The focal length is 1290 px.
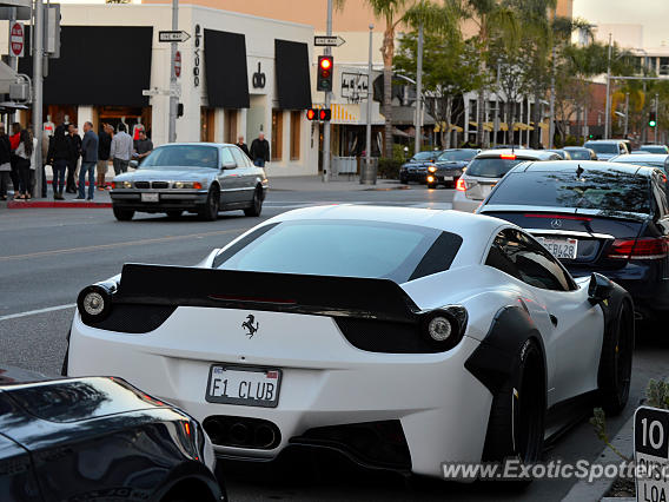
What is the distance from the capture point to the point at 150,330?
5.97 meters

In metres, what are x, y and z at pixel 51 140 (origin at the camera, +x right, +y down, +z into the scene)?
(-7.50, -2.92, 34.18)

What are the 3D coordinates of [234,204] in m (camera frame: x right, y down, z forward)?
(-2.07, -0.97, 26.84)

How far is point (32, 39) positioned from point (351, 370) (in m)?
29.3

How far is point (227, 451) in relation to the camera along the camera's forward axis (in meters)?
5.78

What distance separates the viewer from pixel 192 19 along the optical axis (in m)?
52.7

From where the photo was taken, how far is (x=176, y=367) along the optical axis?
19.2ft

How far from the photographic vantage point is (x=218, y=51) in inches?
2128

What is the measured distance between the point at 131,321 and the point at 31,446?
2.88 m

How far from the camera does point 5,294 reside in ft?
44.4

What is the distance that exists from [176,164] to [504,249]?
65.1 feet

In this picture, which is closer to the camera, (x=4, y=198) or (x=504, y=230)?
(x=504, y=230)

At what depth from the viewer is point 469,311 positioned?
590 centimetres

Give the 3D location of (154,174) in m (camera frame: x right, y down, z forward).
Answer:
(-3.51, -1.48, 25.17)

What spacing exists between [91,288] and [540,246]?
2845 millimetres

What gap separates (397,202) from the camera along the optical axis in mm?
35608

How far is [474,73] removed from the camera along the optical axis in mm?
78162

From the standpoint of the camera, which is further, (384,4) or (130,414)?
(384,4)

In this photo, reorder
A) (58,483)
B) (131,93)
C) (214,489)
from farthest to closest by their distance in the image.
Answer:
(131,93)
(214,489)
(58,483)

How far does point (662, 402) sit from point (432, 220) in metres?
1.58

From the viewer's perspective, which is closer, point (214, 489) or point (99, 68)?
point (214, 489)

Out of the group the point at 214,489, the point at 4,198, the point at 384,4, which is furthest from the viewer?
the point at 384,4

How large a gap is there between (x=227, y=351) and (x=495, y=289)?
1.50 metres
